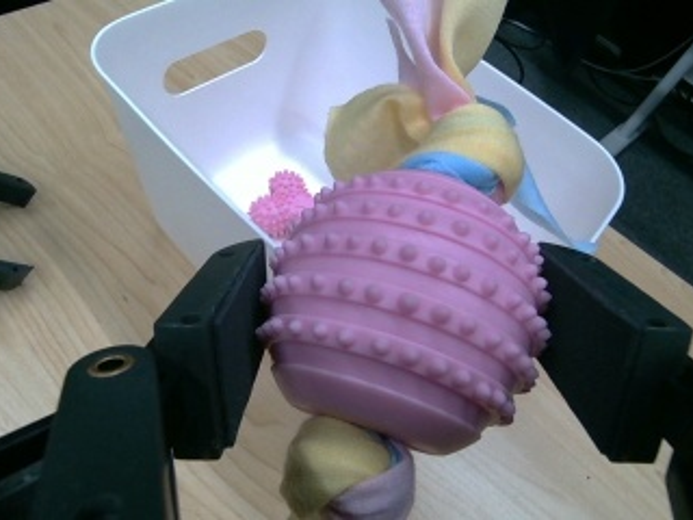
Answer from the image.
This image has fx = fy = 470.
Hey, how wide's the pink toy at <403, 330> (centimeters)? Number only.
5
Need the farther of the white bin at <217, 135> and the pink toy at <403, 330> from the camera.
white bin
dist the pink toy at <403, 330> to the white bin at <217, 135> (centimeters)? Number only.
33
